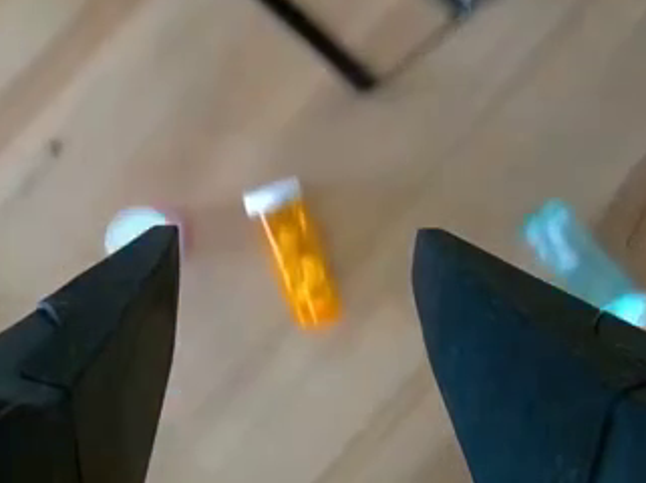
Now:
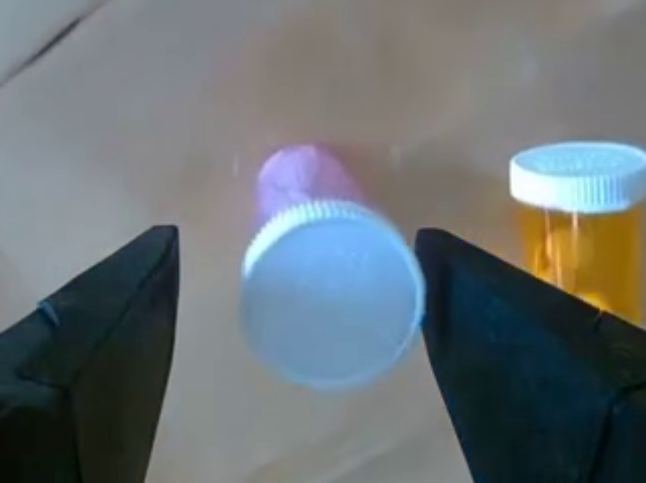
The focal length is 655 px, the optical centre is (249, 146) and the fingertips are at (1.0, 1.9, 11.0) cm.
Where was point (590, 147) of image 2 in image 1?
[283, 184]
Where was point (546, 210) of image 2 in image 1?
[263, 215]
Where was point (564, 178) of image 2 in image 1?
[257, 196]
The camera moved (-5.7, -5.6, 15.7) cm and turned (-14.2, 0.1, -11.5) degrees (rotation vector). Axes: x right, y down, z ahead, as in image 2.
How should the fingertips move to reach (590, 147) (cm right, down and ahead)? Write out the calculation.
In image 1: (283, 184)
Lens distortion: small
Without the rotation = (283, 184) rotated by (14.2, -0.1, 11.5) degrees = (290, 27)
Shift in x = 290 − 590 = -300 px
Pixels from centre = 290 − 249 = 41 px
Depth = (focal length × move right − pixels from centre × move ahead) / shift = (655 × (-5.7) − 41 × 15.7) / (-300) = (-3733.5 − 643.7) / (-300) = -4377.2 / (-300) = 14.6 cm
Right of the camera = (x − centre x) × depth / focal length = (590 − 249) × 14.6 / 655 = 7.6 cm
Down from the camera = (y − centre y) × depth / focal length = (147 − 146) × 14.6 / 655 = 0.0 cm
From the fingertips = (right, down, depth) − fingertips = (7.6, 0.0, 14.6) − (1.0, 1.9, 11.0) = (6.6, -1.9, 3.6) cm
Between the fingers? no
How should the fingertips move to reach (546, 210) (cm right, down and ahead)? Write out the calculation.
In image 1: (263, 215)
Lens distortion: small
Without the rotation = (263, 215) rotated by (14.2, -0.1, 11.5) degrees = (264, 54)
Shift in x = 264 − 546 = -282 px
Pixels from centre = 264 − 249 = 15 px
Depth = (focal length × move right − pixels from centre × move ahead) / shift = (655 × (-5.7) − 15 × 15.7) / (-282) = (-3733.5 − 235.5) / (-282) = -3969 / (-282) = 14.1 cm
Right of the camera = (x − centre x) × depth / focal length = (546 − 249) × 14.1 / 655 = 6.4 cm
Down from the camera = (y − centre y) × depth / focal length = (210 − 146) × 14.1 / 655 = 1.4 cm
From the fingertips = (right, down, depth) − fingertips = (6.4, 1.4, 14.1) − (1.0, 1.9, 11.0) = (5.4, -0.5, 3.1) cm
Between the fingers? no
